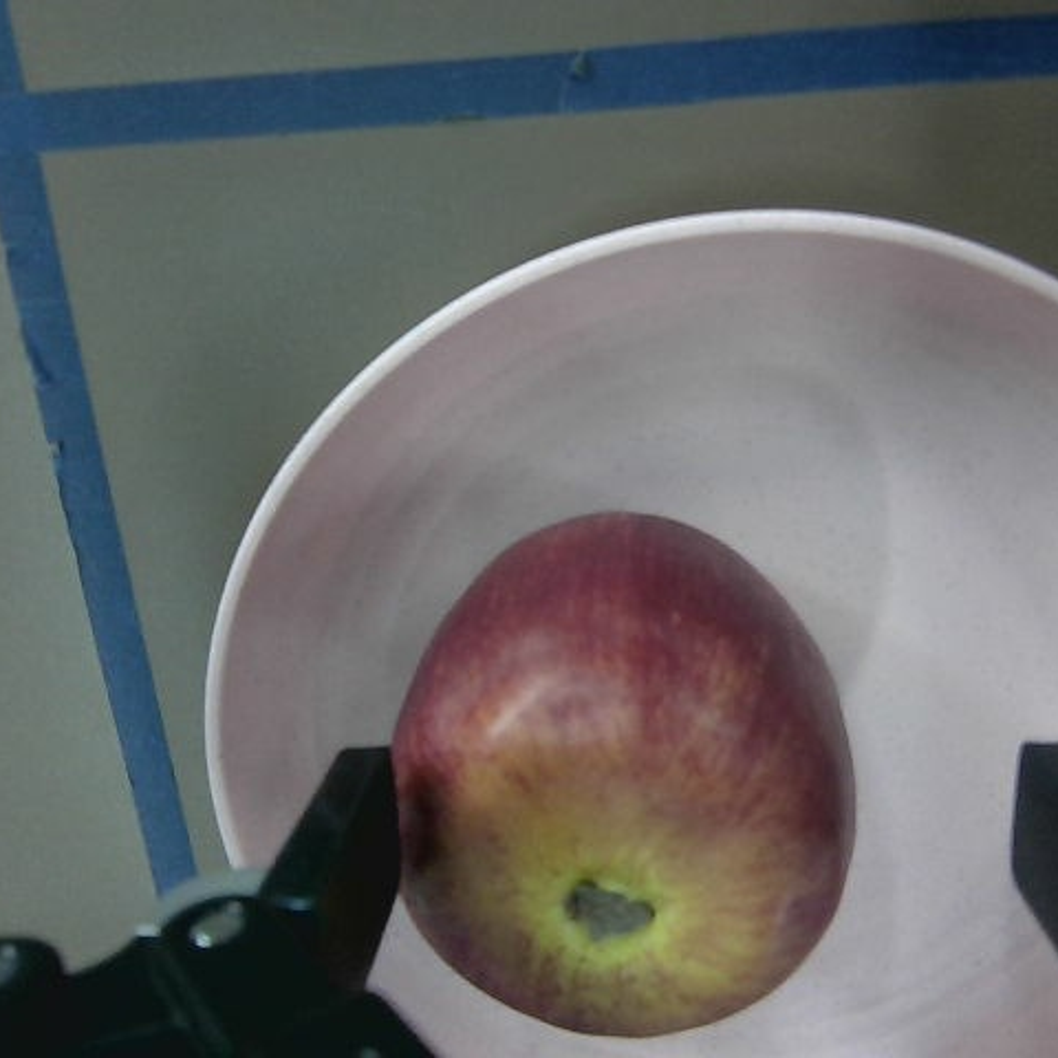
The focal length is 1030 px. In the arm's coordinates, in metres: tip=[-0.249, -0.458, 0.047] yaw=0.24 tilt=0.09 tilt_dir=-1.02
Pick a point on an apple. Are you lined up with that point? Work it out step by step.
Apple: pixel (622, 772)
Where the gripper would land: (702, 775)
Error right in the picture ≈ -0.012 m
Error up in the picture ≈ 0.013 m
Picture right, in the arm's axes = (cos(yaw), sin(yaw)) = (cos(0.24), sin(0.24)) = (0.971, 0.238)
Picture up, in the arm's axes = (-sin(yaw), cos(yaw)) = (-0.238, 0.971)
Move = error right × picture right + error up × picture up = -0.012 × (0.971, 0.238) + 0.013 × (-0.238, 0.971) = (-0.015, 0.010) m
Target = tip + move = (-0.249, -0.458) + (-0.015, 0.010) = (-0.264, -0.448) m
Length of the move = √((-0.015)² + 0.010²) = 0.018 m
Lined up (within 0.02 m)? 0.018 < 0.02, so yes
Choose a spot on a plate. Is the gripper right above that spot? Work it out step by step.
Plate: pixel (1008, 554)
Where the gripper would land: (702, 775)
Error right in the picture ≈ 0.062 m
Error up in the picture ≈ 0.019 m
Picture right, in the arm's axes = (cos(yaw), sin(yaw)) = (cos(0.24), sin(0.24)) = (0.971, 0.238)
Picture up, in the arm's axes = (-sin(yaw), cos(yaw)) = (-0.238, 0.971)
Move = error right × picture right + error up × picture up = 0.062 × (0.971, 0.238) + 0.019 × (-0.238, 0.971) = (0.056, 0.033) m
Target = tip + move = (-0.249, -0.458) + (0.056, 0.033) = (-0.193, -0.425) m
Length of the move = √(0.056² + 0.033²) = 0.065 m
Lined up (within 0.02 m)? 0.065 ≥ 0.02, so no
